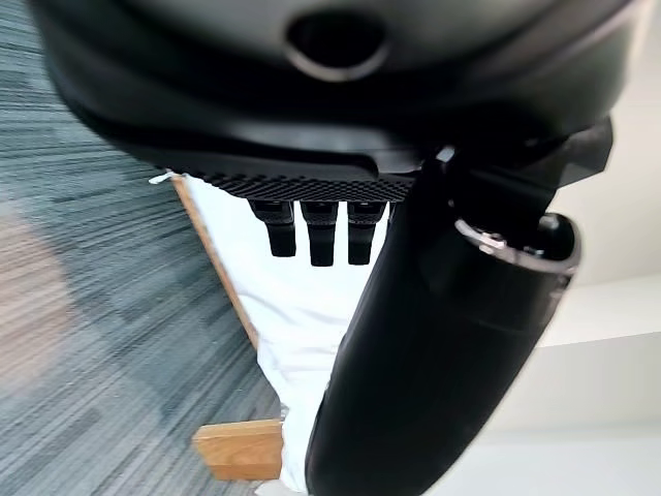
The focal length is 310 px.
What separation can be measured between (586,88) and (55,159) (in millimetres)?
912

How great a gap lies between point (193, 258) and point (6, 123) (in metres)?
0.480

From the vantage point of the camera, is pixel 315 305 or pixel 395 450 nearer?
pixel 395 450

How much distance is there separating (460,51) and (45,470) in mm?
831

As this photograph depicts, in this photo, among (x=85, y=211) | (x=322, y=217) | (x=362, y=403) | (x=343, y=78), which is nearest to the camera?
(x=343, y=78)

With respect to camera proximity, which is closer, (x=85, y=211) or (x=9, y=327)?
(x=9, y=327)

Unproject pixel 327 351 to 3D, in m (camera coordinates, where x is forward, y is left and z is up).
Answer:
(0.616, 0.034, -0.181)

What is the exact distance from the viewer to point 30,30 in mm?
651

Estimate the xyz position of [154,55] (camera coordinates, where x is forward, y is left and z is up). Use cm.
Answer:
(4.4, 2.7, 2.9)

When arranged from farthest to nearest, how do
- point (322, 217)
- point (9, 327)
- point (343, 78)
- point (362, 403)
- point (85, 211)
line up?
point (85, 211), point (9, 327), point (322, 217), point (362, 403), point (343, 78)

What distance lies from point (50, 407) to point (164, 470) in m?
0.302

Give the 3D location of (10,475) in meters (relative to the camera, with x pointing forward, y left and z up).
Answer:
(0.490, 0.547, -0.353)

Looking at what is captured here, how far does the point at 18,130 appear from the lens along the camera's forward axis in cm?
60.5

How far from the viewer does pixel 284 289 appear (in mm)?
557

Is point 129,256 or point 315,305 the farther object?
point 129,256

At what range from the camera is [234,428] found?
2.553ft

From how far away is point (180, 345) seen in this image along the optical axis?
83.9cm

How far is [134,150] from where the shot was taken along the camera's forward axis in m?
0.060

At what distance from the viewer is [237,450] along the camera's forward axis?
787 mm

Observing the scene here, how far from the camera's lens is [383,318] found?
6.5 centimetres

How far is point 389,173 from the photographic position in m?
0.067

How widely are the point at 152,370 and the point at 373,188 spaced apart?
34.40 inches

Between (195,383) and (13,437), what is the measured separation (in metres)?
0.382
